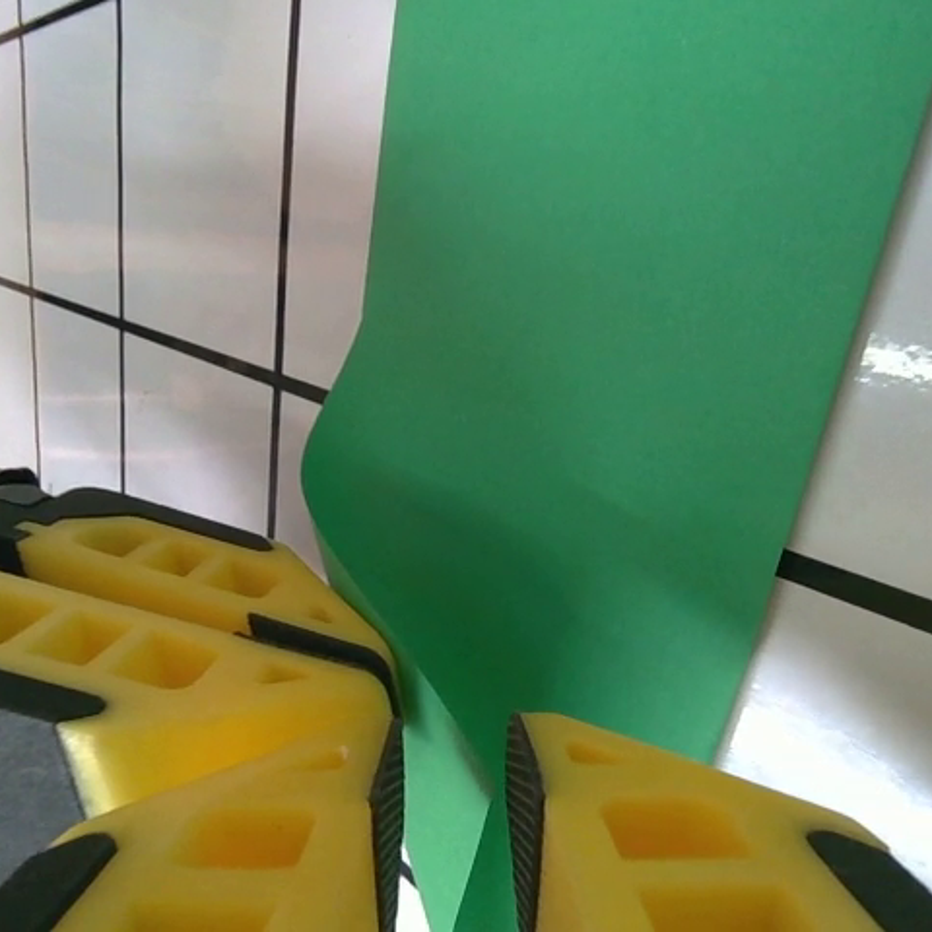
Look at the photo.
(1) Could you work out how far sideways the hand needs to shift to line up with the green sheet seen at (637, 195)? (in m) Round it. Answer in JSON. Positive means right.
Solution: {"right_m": 0.03}
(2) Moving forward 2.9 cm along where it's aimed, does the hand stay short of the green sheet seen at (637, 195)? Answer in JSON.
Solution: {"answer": true}
